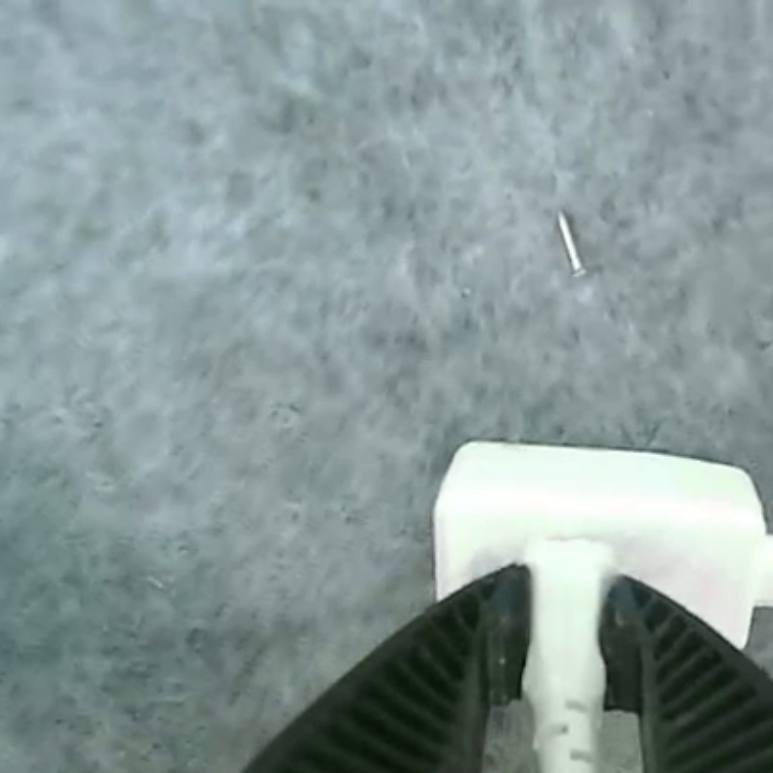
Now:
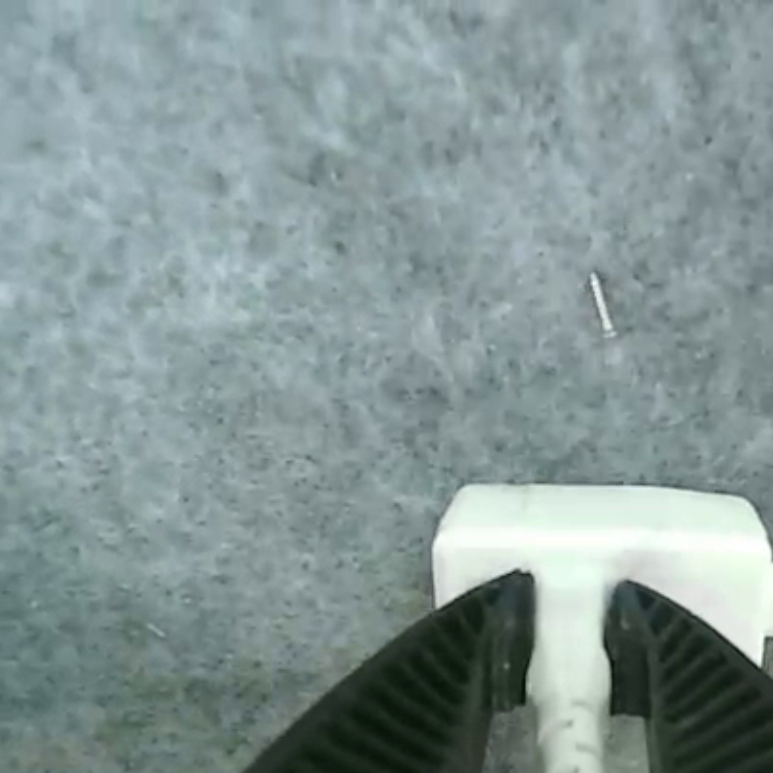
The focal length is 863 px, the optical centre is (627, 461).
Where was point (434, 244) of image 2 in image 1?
[404, 189]
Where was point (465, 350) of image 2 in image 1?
[440, 294]
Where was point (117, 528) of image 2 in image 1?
[112, 481]
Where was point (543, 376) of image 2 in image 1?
[518, 319]
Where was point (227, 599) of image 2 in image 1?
[222, 550]
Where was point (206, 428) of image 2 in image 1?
[192, 380]
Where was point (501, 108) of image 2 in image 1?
[463, 50]
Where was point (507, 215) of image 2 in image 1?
[474, 158]
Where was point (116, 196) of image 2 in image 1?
[99, 150]
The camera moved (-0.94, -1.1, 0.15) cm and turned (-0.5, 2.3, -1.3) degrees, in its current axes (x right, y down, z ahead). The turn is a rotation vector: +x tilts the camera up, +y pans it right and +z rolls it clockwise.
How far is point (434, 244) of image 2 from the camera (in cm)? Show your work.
In image 1: (404, 189)
Lens distortion: small
With the camera's turn undone = (404, 189) rotated by (0.5, -2.3, 1.3) degrees = (372, 172)
Shift in y = 172 − 244 = -72 px
Pixels from centre = 172 − 461 = -289 px
Depth = (focal length × move down − pixels from centre × move ahead) ÷ shift = (863 × (-1.1) − (-289) × 0.15) ÷ (-72) = (-949.3 − (-43.35)) ÷ (-72) = -905.95 ÷ (-72) = 12.6 cm
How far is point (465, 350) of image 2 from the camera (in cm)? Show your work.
In image 1: (440, 294)
Lens distortion: small
With the camera's turn undone = (440, 294) rotated by (0.5, -2.3, 1.3) degrees = (407, 280)
Shift in y = 280 − 350 = -70 px
Pixels from centre = 280 − 461 = -181 px
Depth = (focal length × move down − pixels from centre × move ahead) ÷ shift = (863 × (-1.1) − (-181) × 0.15) ÷ (-70) = (-949.3 − (-27.15)) ÷ (-70) = -922.15 ÷ (-70) = 13.2 cm
